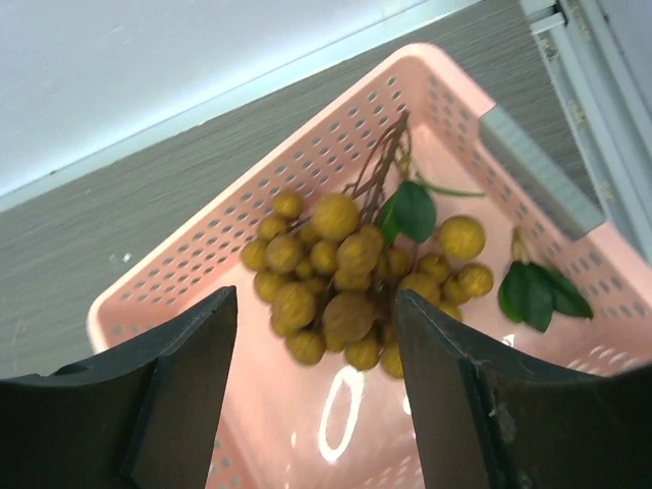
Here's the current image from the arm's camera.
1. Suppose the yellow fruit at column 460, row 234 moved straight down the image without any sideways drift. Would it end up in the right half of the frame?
yes
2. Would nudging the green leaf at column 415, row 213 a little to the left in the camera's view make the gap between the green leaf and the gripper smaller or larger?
smaller
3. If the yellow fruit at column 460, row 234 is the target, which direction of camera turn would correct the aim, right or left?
right
